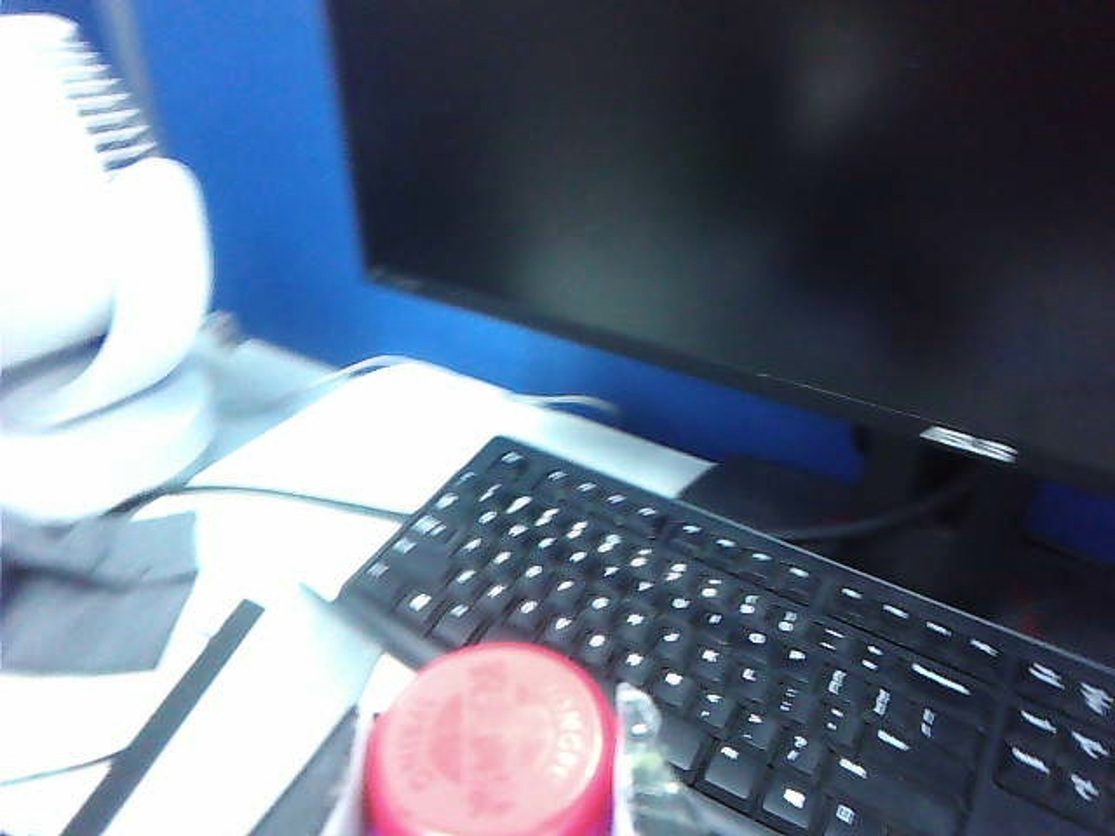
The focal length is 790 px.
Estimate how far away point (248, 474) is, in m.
0.468
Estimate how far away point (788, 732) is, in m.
0.318
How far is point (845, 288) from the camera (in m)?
0.300
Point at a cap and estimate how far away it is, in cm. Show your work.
Position in the image: (490, 739)
Edge pixels: (368, 738), (619, 738)
Size in pixels = 619 - 368 = 251 px
Actual size ≈ 2.8 cm
Depth = focal length * actual size / size in pixels = 790 * 2.8 / 251 = 8.8 cm
